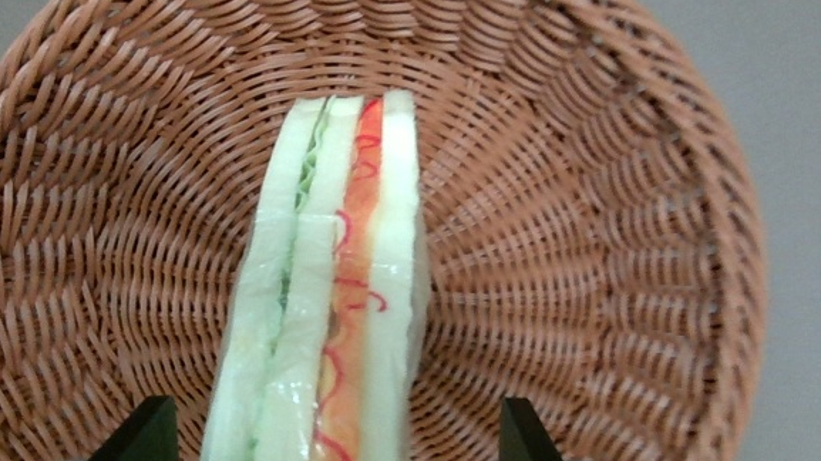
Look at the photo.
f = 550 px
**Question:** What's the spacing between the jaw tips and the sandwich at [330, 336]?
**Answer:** 33 millimeters

